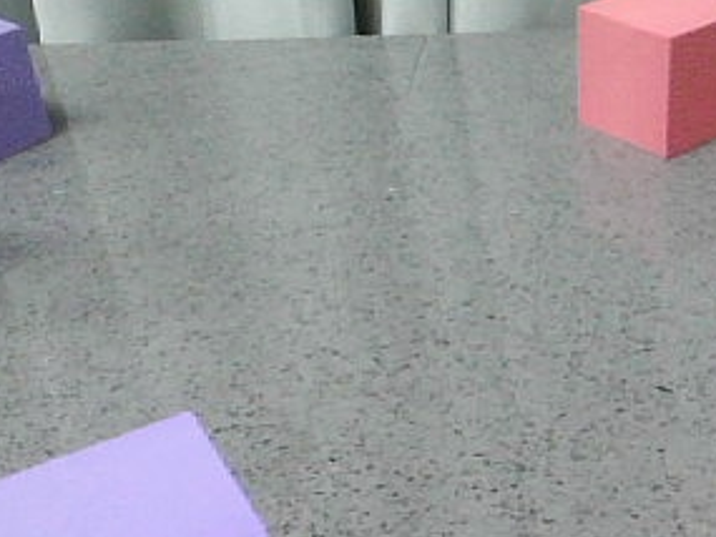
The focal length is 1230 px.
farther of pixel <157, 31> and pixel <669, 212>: Pixel <157, 31>.
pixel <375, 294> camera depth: 49.6 centimeters.
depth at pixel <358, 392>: 44.1 centimeters.
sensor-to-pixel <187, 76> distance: 72.0 centimeters.
